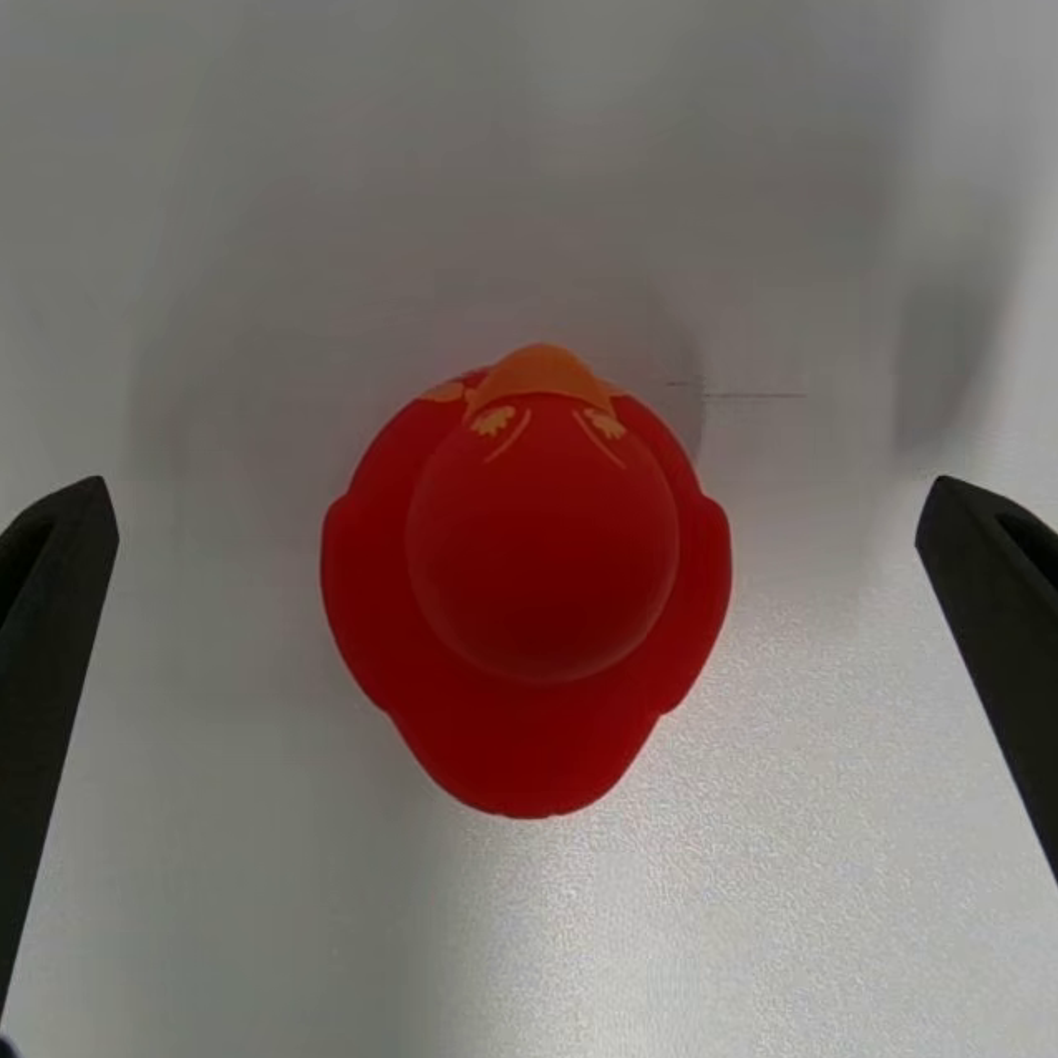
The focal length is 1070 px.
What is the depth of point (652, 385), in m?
0.13
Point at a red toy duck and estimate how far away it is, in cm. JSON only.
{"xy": [526, 533], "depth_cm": 9.9}
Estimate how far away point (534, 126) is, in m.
0.13
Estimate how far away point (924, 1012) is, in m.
0.16
